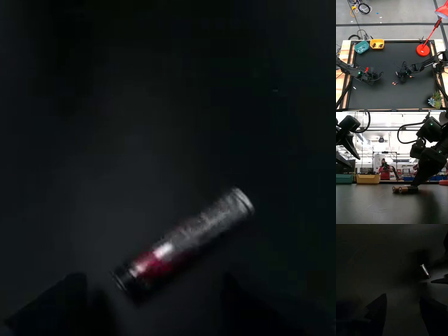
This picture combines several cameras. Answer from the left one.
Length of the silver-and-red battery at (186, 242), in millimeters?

~44mm

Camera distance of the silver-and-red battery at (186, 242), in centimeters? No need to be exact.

~11cm

